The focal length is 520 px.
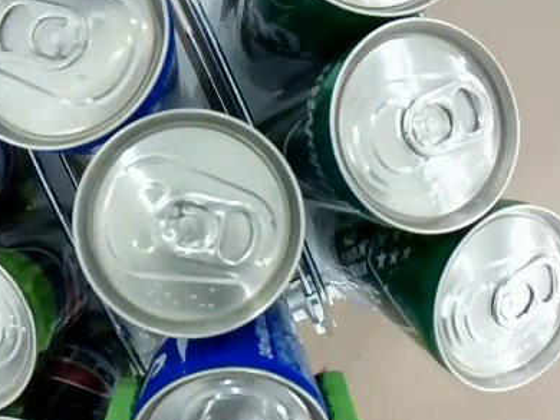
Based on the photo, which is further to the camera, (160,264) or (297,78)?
(297,78)

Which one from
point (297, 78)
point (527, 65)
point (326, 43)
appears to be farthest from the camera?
point (527, 65)

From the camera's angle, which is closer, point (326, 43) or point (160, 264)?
point (160, 264)

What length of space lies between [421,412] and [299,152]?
8.23 inches

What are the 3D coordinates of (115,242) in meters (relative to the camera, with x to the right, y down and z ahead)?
(-0.036, 0.007, 0.111)

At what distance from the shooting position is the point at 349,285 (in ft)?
0.851

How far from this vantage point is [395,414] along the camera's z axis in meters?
0.284

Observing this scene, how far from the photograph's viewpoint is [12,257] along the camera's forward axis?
13.1 centimetres

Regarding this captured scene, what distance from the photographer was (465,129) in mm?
122

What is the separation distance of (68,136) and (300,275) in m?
0.166

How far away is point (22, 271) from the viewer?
0.130 meters

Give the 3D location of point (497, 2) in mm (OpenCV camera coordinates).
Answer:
(127, -121, 266)

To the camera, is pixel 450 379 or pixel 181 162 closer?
pixel 181 162

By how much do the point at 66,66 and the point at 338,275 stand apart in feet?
0.599

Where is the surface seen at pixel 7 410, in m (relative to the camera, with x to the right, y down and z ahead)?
(-0.079, 0.059, 0.129)

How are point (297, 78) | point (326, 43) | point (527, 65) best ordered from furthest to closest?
1. point (527, 65)
2. point (297, 78)
3. point (326, 43)

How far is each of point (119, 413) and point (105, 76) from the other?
81 millimetres

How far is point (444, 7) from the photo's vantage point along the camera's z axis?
26.1cm

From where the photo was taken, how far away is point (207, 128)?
113 millimetres

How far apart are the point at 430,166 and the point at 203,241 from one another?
5.6 cm

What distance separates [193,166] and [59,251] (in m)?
0.081

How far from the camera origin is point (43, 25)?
0.104 m

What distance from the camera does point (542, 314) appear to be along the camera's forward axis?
13.2cm
